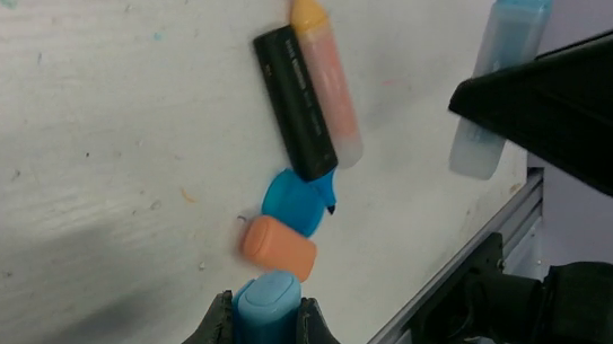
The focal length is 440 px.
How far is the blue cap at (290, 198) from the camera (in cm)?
23.5
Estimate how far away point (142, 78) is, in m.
0.165
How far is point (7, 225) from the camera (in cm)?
13.7
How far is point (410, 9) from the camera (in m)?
0.306
